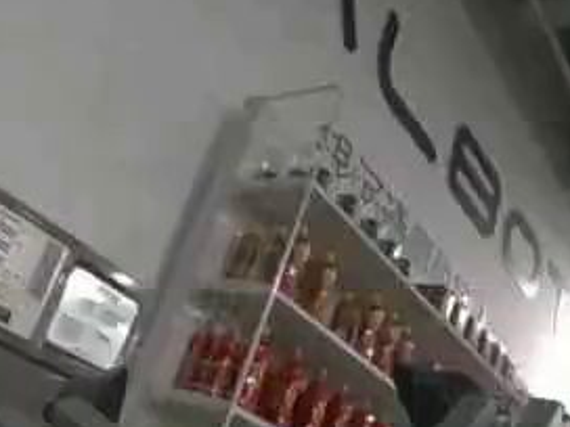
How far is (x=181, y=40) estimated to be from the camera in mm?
2021

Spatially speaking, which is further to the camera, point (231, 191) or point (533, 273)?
point (533, 273)

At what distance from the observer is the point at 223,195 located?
6.664ft

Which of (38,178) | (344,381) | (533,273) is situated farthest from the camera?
(533,273)

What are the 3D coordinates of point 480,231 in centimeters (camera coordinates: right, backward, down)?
(102.0, -373.2, 9.4)

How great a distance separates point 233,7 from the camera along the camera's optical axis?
220.4 centimetres

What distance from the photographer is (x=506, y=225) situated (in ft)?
13.247

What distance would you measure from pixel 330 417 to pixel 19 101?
1222mm

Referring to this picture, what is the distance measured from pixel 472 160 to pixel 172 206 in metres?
2.131

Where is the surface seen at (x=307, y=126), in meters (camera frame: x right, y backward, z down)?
(0.067, -2.293, -0.284)

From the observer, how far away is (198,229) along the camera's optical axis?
201.9 centimetres

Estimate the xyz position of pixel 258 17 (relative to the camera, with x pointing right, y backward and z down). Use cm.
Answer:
(-9.1, -230.0, -64.6)

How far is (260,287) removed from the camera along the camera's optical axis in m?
1.824

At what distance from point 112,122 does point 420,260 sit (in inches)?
69.90

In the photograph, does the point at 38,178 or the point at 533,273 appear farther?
the point at 533,273

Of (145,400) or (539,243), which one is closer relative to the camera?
(145,400)

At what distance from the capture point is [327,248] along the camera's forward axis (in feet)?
6.817

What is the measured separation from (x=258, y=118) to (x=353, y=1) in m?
0.932

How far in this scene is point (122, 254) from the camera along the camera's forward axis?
185.7 cm

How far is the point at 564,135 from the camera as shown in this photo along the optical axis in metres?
4.933

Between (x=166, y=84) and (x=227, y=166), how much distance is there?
0.300 m

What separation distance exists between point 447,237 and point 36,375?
9.569 feet

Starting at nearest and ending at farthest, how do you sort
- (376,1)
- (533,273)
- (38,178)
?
(38,178) < (376,1) < (533,273)
